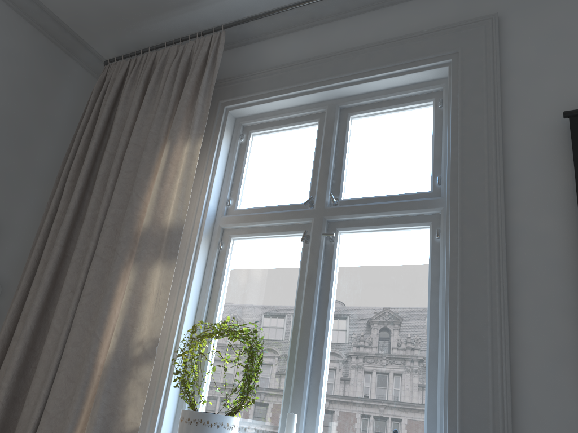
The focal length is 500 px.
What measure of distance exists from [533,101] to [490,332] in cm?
84

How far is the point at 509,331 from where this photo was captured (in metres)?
1.49

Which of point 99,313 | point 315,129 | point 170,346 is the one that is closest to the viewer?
point 99,313

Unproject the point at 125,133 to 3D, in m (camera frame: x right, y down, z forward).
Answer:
(-0.77, -0.43, 2.35)

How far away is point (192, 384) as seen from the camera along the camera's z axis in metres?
2.03

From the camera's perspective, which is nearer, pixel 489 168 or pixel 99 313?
pixel 489 168

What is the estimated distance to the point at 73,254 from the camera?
216 centimetres

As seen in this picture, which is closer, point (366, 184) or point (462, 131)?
point (462, 131)

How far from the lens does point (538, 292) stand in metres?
1.50

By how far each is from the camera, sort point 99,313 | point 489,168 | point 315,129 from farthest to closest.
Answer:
point 315,129 > point 99,313 > point 489,168

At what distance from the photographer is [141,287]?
1.92 m

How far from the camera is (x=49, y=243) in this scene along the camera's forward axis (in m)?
2.27

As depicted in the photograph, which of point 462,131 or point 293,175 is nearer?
point 462,131

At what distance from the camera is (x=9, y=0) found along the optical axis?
2.54m

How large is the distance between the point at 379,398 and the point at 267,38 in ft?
5.89

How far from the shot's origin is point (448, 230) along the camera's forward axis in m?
1.71

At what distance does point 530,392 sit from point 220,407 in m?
1.13

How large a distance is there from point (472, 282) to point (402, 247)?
0.36 meters

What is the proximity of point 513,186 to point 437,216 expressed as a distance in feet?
0.95

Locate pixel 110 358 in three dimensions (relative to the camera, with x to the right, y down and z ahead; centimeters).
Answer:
(-64, 48, 180)

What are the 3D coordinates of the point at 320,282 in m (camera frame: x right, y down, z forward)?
(0.12, 0.22, 1.95)

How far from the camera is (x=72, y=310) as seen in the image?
2003 mm

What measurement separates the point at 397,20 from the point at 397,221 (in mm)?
925
